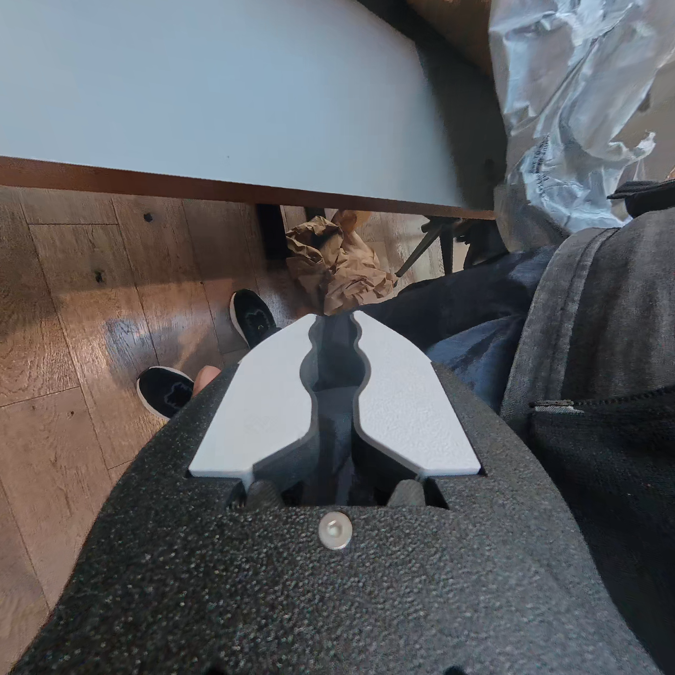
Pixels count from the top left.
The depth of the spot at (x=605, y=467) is 14.8 centimeters.
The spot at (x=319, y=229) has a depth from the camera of 100.3 centimeters.
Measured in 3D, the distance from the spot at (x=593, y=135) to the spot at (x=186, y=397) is 87.9 centimeters.
